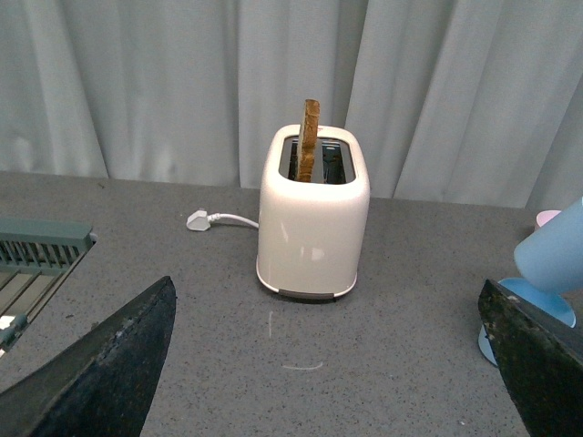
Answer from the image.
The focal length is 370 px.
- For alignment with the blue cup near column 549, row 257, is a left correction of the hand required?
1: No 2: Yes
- 1
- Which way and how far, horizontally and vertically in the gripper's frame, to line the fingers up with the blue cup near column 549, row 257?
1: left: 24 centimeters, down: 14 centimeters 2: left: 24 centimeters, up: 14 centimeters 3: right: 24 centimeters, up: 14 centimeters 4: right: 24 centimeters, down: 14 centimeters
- 4
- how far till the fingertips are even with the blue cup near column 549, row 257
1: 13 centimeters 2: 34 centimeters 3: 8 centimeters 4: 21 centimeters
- 4
